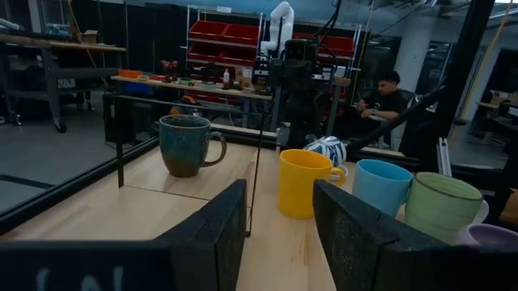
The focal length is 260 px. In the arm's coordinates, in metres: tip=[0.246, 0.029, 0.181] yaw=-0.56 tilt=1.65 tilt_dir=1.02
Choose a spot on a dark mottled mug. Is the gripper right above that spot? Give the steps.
Dark mottled mug: pixel (186, 134)
Spot straight below the gripper: below the picture
Gap right in the picture ~ -0.140 m
Gap up in the picture ~ 0.376 m
Picture right, in the arm's axes = (cos(yaw), sin(yaw)) = (cos(-0.56), sin(-0.56)) = (0.847, -0.531)
Picture up, in the arm's axes = (-sin(yaw), cos(yaw)) = (0.531, 0.847)
Move = gap right * picture right + gap up * picture up = -0.140 * (0.847, -0.531) + 0.376 * (0.531, 0.847) = (0.081, 0.393) m
Target = tip + move = (0.246, 0.029) + (0.081, 0.393) = (0.327, 0.422) m
Length of the move = sqrt(0.081**2 + 0.393**2) = 0.401 m
Lined up (within 0.02 m)? 0.401 >= 0.02, so no
